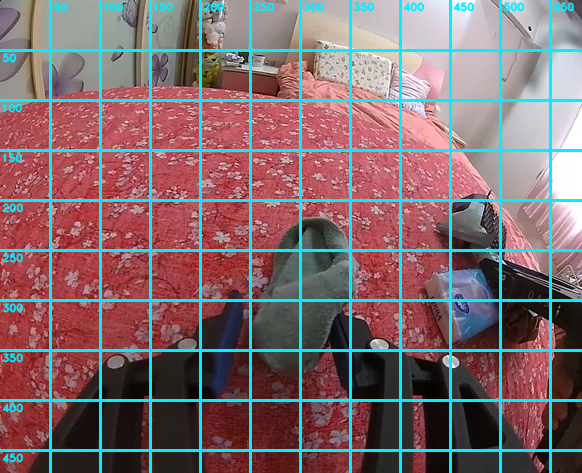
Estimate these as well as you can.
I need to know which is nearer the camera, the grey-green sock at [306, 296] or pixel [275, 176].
The grey-green sock at [306, 296]
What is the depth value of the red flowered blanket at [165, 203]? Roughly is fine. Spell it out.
Sixteen centimetres
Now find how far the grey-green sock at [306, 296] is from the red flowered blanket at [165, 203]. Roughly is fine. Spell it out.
Twelve centimetres
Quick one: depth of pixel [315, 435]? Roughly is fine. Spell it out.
Nine centimetres
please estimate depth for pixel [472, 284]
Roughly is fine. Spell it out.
Sixteen centimetres
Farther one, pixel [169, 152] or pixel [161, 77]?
Pixel [161, 77]
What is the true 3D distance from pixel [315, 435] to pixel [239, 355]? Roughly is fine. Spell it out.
Six centimetres
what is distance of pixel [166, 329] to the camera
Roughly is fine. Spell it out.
Eleven centimetres
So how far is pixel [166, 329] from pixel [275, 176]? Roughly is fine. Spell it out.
Fifteen centimetres
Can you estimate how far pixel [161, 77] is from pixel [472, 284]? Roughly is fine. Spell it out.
One hundred eighty-seven centimetres
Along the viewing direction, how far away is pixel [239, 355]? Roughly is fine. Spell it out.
Eleven centimetres
